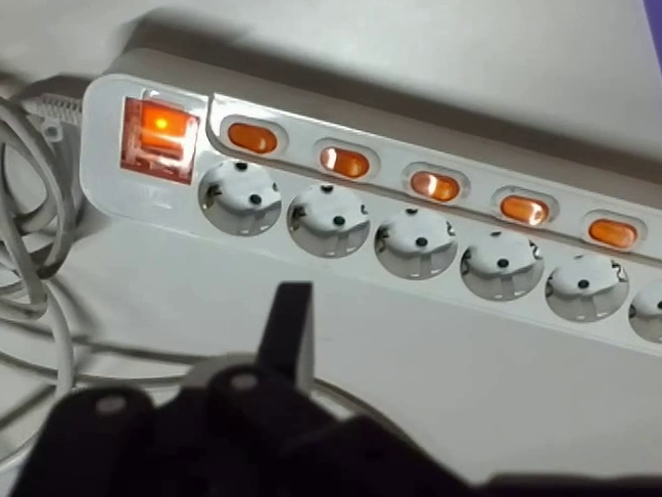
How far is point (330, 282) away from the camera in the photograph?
1.352 ft

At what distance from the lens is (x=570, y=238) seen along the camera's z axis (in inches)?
13.32

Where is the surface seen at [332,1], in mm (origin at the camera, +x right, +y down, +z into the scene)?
(1, -110, 332)

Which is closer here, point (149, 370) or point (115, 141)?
point (115, 141)

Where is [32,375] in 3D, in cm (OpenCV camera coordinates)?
(-17.7, 7.6, 46.2)

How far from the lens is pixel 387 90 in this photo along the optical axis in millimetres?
350

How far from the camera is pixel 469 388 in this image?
0.442 m

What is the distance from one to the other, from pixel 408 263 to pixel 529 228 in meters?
0.062

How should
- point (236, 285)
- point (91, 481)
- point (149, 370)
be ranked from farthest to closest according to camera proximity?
point (149, 370) > point (236, 285) > point (91, 481)

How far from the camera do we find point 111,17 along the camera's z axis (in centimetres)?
35.1

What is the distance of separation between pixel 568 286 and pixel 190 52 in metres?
0.214

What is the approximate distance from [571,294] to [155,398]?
0.806 feet

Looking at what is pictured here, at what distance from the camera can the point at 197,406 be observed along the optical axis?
0.383 feet

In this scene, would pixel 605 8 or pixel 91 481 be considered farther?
pixel 605 8

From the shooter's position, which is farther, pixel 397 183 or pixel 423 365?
pixel 423 365

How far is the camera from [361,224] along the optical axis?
1.186 ft

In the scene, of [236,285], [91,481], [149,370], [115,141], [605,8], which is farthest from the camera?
[149,370]

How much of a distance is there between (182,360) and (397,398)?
0.429 ft

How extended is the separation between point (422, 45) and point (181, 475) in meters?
0.263

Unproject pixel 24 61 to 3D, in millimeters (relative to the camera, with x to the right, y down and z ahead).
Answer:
(-147, -90, 368)

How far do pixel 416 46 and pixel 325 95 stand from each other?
1.94 inches

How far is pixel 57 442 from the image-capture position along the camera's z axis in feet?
0.335

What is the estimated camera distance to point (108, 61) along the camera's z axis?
0.363m
